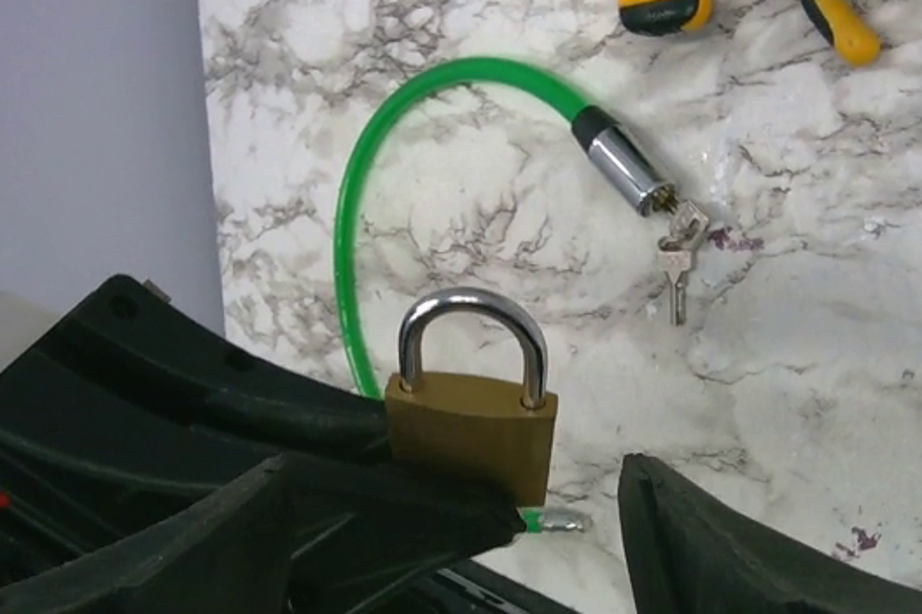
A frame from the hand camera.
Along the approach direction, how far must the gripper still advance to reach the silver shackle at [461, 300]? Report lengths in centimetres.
Still 1.7 cm.

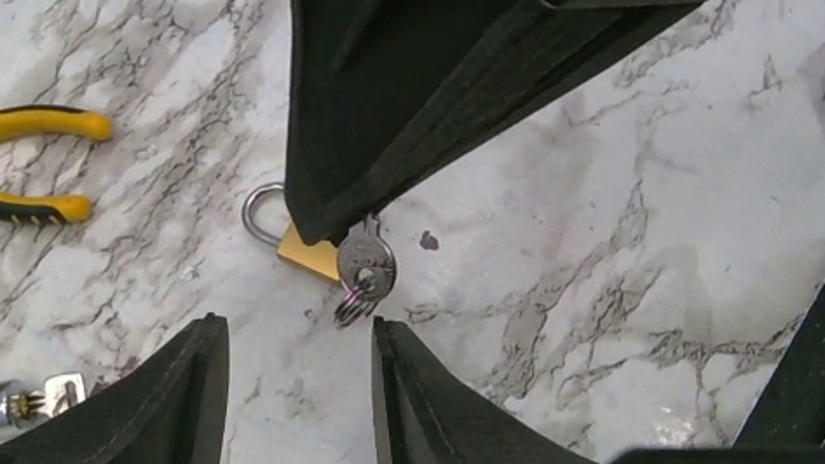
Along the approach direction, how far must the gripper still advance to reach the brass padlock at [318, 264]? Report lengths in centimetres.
Still 9.7 cm.

